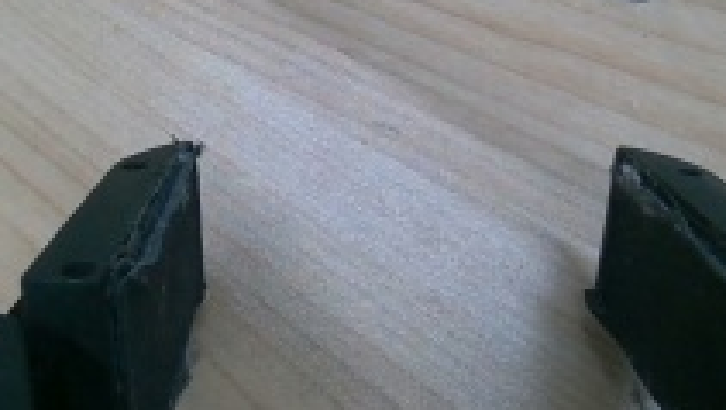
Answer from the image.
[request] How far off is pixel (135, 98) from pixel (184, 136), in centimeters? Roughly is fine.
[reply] Approx. 1 centimeter.
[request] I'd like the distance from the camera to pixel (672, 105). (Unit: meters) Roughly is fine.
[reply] Approx. 0.12 meters.
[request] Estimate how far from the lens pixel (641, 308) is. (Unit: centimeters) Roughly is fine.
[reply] Approx. 9 centimeters.
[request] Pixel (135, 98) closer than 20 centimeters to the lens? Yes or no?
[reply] Yes.
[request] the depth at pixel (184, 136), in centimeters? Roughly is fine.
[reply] Approx. 12 centimeters.
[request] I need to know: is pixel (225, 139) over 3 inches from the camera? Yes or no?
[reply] Yes.
